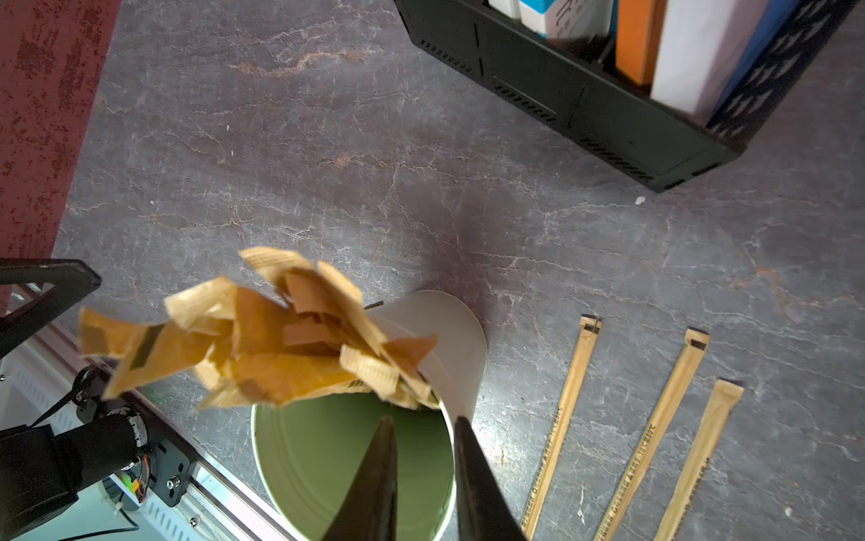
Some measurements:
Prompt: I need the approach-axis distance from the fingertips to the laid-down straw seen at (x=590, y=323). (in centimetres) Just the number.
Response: 14.3

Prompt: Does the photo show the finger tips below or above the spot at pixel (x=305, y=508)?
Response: above

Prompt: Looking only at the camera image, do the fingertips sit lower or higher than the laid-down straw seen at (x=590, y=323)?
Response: lower

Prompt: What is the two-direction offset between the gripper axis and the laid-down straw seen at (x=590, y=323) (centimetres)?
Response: right by 13.3, down by 6.4

